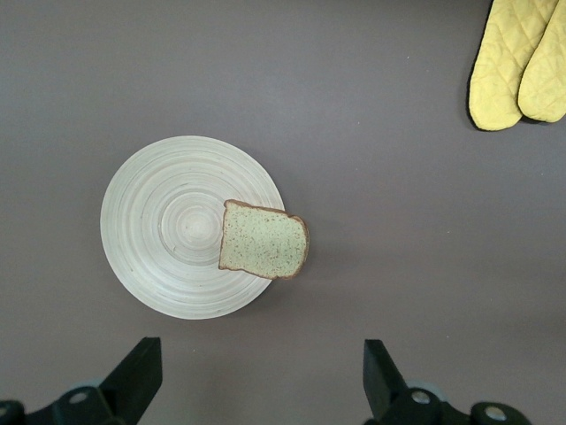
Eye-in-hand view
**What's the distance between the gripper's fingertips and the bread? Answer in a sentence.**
I'd put it at 15in.

